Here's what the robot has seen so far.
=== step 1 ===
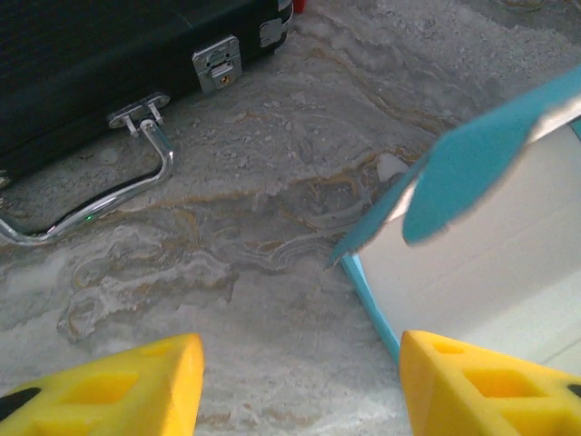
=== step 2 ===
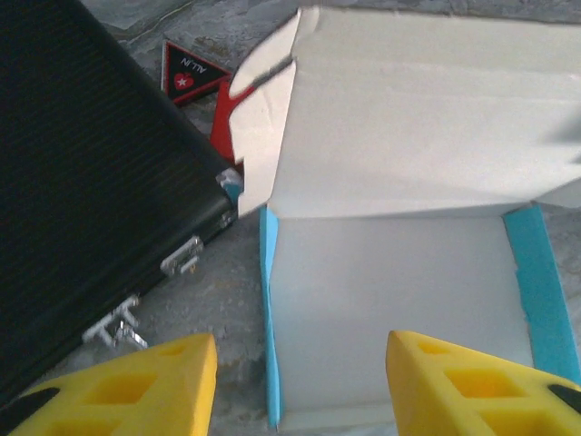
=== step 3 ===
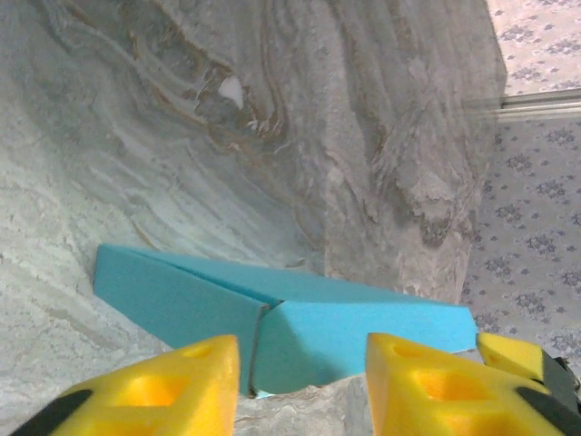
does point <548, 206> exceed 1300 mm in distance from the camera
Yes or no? No
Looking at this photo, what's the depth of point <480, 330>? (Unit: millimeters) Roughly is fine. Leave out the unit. 698
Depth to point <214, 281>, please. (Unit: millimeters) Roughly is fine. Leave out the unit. 124
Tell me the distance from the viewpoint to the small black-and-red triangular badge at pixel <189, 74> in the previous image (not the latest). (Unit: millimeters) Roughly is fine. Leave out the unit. 276
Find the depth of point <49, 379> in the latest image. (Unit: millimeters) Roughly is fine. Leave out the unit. 179
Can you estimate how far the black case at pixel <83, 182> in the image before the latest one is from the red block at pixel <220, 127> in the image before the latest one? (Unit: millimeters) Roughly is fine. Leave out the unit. 94
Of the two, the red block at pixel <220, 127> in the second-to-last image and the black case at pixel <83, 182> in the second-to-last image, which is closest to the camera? black case
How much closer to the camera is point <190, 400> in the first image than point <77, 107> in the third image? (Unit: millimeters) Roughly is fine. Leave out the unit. 92
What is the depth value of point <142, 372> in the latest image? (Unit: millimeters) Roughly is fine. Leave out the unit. 70
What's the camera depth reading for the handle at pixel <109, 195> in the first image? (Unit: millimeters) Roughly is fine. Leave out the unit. 207
